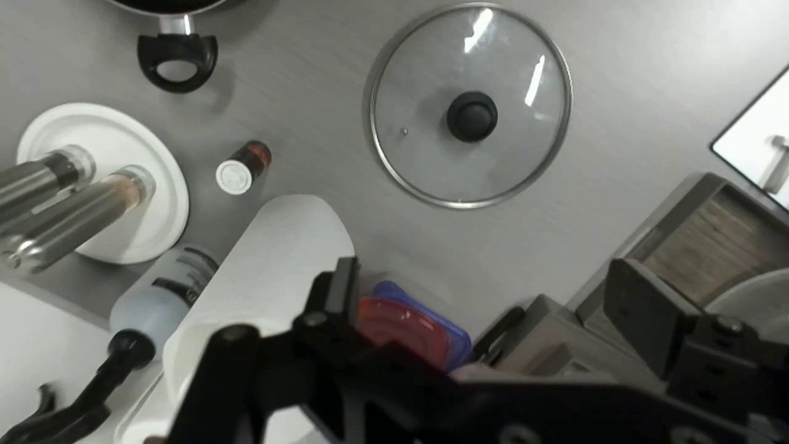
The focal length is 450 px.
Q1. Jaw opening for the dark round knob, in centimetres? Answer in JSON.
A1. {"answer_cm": 5.8}

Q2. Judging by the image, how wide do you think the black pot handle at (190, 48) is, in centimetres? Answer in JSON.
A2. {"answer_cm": 7.7}

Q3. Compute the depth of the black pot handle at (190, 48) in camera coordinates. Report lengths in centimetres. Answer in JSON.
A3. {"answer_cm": 45.2}

